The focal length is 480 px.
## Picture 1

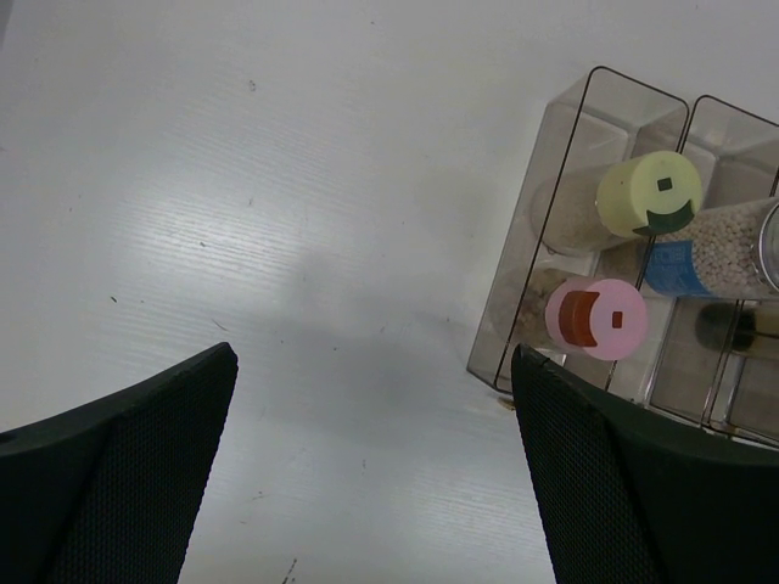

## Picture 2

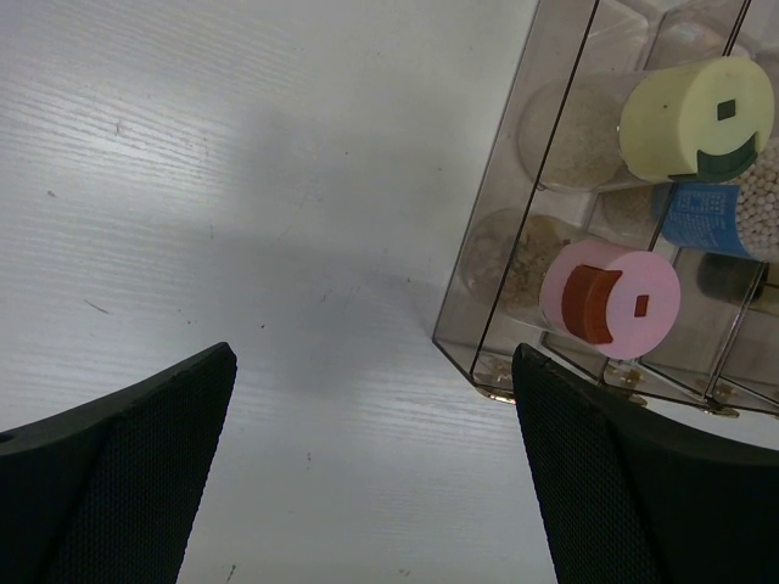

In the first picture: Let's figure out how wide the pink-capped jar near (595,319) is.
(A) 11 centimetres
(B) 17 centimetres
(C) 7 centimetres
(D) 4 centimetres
D

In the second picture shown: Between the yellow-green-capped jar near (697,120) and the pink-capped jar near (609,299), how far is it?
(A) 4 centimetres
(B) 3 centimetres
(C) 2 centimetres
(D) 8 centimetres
D

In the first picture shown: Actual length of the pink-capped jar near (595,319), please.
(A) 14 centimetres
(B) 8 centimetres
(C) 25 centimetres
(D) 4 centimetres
B

